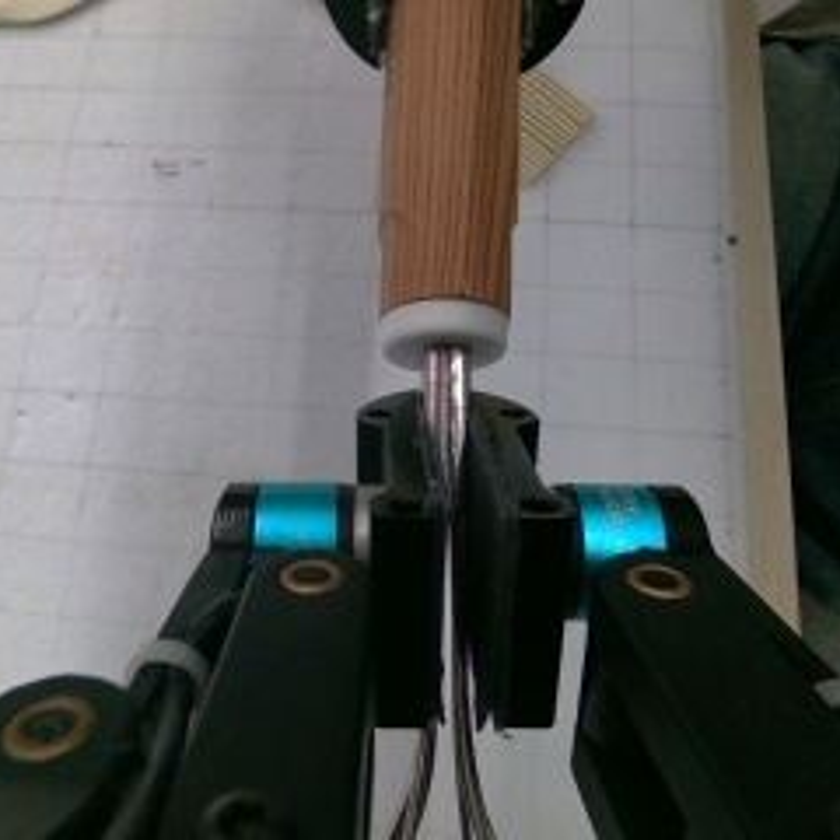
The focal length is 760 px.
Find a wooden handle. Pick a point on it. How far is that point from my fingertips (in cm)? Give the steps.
Where the fingertips would meet: at (438, 461), depth ≈ 11.2 cm
Wooden handle: at (446, 218), depth ≈ 8.8 cm
Ahead = object depth - fingertip depth = 8.8 - 11.2 = -2.4 cm
Right of the fingertips ≈ -0.1 cm
Down from the fingertips ≈ -3.0 cm
Total distance = √(ahead² + right² + down²) = √((-2.4)² + (-0.1)² + (-3.0)²) = 3.8 cm
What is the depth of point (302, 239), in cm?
21.3
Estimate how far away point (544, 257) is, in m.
0.21
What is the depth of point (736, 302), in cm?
20.0
